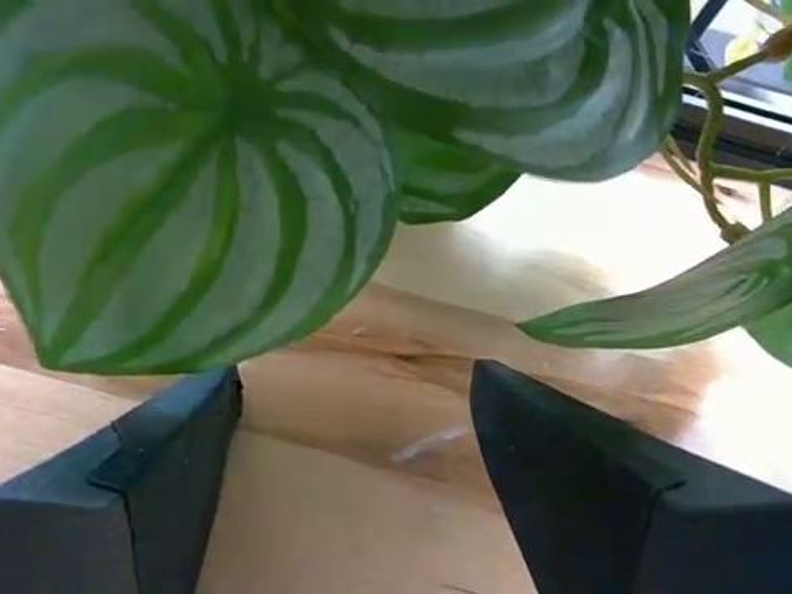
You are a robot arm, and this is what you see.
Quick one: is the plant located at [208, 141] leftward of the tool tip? Yes
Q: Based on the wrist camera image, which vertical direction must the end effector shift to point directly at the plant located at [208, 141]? Up
